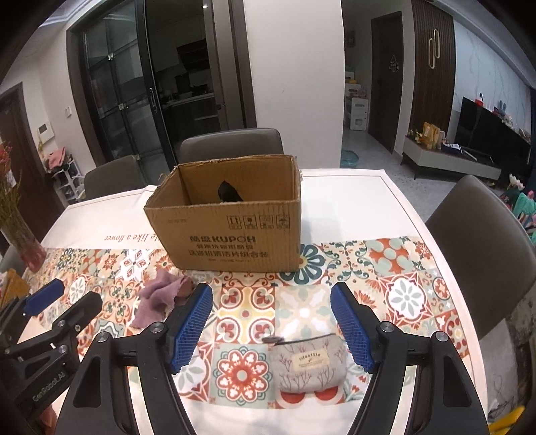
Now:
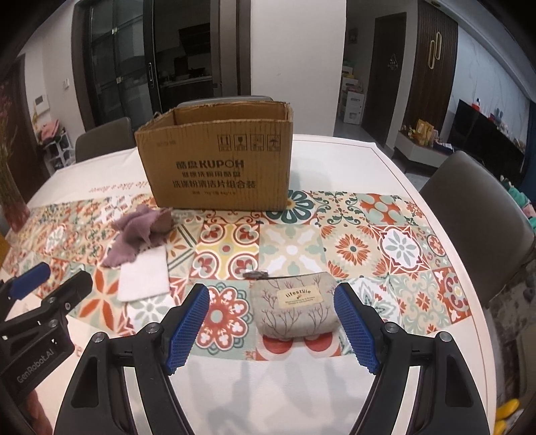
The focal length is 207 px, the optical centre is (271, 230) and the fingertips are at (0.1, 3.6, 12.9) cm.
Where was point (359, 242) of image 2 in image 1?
[366, 298]
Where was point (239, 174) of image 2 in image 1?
[251, 247]
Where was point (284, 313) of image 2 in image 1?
[297, 377]
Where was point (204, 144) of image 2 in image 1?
[214, 222]
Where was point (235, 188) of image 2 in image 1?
[249, 257]
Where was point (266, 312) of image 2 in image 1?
[283, 376]
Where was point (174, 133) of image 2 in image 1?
[183, 212]
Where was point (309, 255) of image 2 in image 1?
[320, 317]
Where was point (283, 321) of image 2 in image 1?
[296, 384]
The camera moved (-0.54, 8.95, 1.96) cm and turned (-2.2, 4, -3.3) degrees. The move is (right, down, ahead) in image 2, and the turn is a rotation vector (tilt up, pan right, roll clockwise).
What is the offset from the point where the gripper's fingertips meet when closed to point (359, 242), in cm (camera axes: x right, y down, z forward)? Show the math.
Same point in image 1: (366, 298)
Lens distortion: too large to triangulate
Estimated depth ≈ 29.4 cm
Right of the camera ≈ 13.3 cm
Down from the camera ≈ 1.9 cm
Offset = (right, down, depth) − fingertips = (13.3, 1.9, 29.4) − (0.1, 3.6, 12.9) = (13.2, -1.7, 16.5) cm
If I closed now, would that point be between the fingertips? no
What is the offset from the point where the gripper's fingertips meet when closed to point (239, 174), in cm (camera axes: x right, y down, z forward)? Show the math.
Same point in image 1: (251, 247)
Lens distortion: small
Corrected for the turn = (251, 247) rotated by (2.2, -4, 3.3) degrees = (236, 238)
Disparity in y = 238 − 174 = 64 px
Pixels from centre = 238 − 230 = 8 px
Depth = (focal length × move down − pixels from centre × move ahead) / disparity = (207 × 8.95 − 8 × 1.96) / 64 = (1852.65 − 15.68) / 64 = 1836.97 / 64 = 28.7 cm
Right of the camera ≈ -4.6 cm
Down from the camera ≈ -8.0 cm
Offset = (right, down, depth) − fingertips = (-4.6, -8.0, 28.7) − (0.1, 3.6, 12.9) = (-4.7, -11.6, 15.8) cm
If I closed now, would that point be between the fingertips? no
